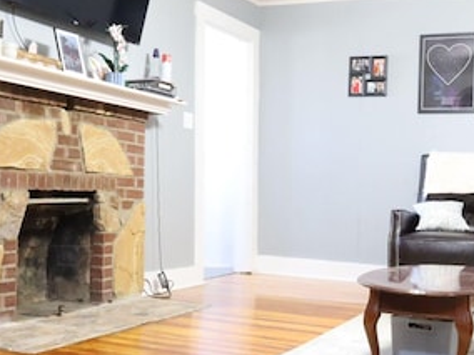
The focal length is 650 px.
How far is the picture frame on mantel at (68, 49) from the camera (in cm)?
373.4
